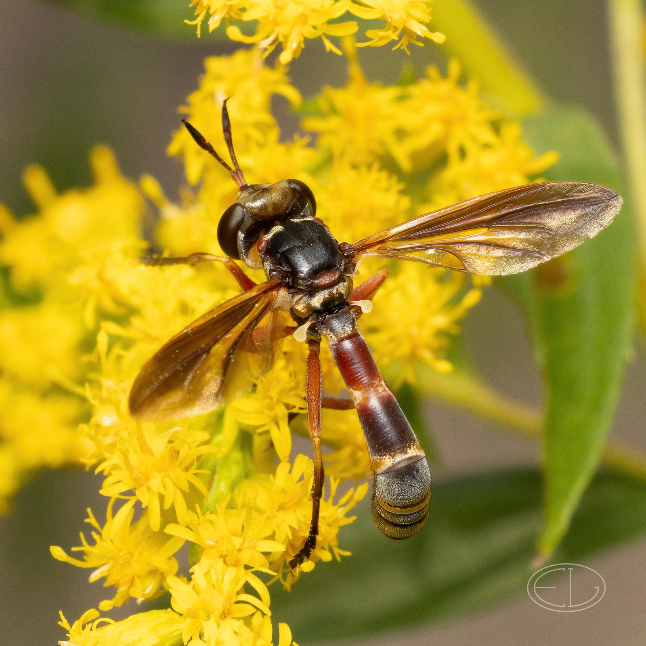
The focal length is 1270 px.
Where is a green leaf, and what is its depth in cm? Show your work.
Pixel: (578, 322)
Edge pixels: (546, 555), (584, 112)
Size in the image = √((584 - 546)² + (555 - 112)²) = 445 px
Actual size ≈ 1.5 cm
Depth = focal length × actual size / size in the image = 1270 × 1.5 / 445 = 4.3 cm
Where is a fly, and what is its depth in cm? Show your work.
Pixel: (342, 303)
Edge pixels: (132, 408), (613, 191)
Size in the image = √((613 - 132)² + (408 - 191)²) = 528 px
Actual size ≈ 1.6 cm
Depth = focal length × actual size / size in the image = 1270 × 1.6 / 528 = 3.8 cm
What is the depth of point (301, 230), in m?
0.04
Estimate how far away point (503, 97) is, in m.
0.05
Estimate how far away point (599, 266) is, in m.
0.04
